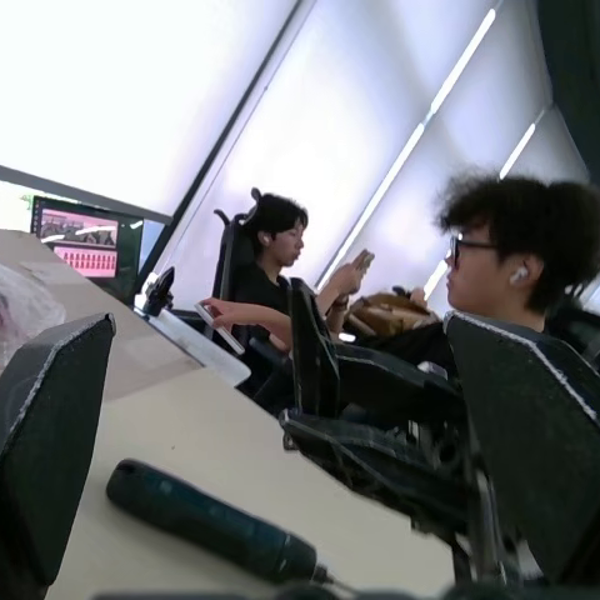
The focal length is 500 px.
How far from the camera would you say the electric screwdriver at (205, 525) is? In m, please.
0.371 m
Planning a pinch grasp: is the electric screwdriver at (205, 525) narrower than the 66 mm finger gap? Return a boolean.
true
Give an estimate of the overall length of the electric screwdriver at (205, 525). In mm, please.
198 mm
